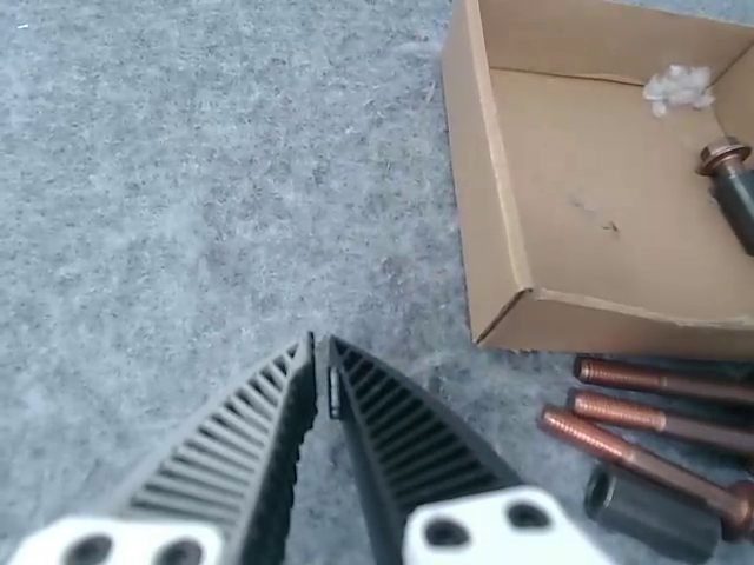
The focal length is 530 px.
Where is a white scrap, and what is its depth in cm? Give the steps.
Position in the image: (678, 86)
Opposite edges: (644, 95), (711, 81)
Span in the image = sqrt((711 - 644)**2 + (95 - 81)**2) = 68 px
Actual span ~ 3.4 cm
Depth = focal length * actual span / span in the image = 530 * 3.4 / 68 = 26.5 cm
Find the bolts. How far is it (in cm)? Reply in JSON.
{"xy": [660, 381], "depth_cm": 18.9}
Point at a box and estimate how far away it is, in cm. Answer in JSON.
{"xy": [566, 225], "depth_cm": 22.4}
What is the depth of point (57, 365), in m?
0.17
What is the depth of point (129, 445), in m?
0.16
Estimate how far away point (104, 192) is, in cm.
20.8
